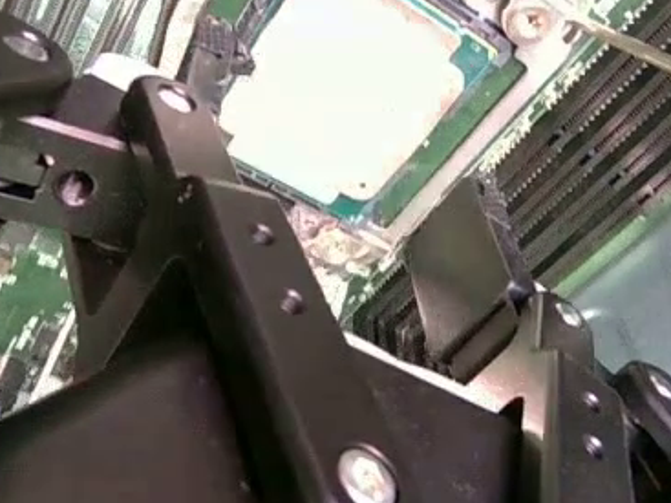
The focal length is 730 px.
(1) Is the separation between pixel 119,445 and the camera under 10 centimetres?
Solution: Yes
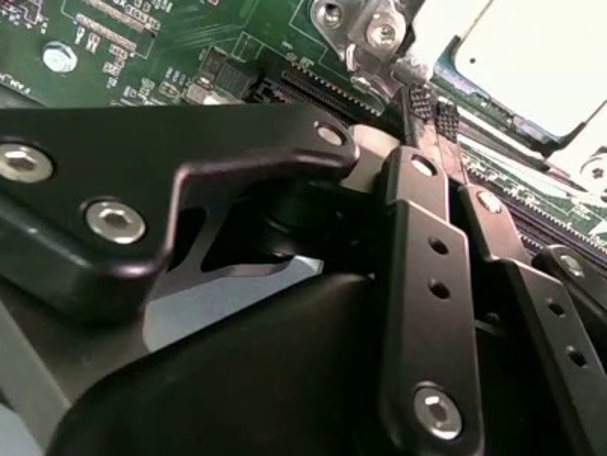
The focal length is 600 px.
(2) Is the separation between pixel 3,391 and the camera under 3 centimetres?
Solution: No
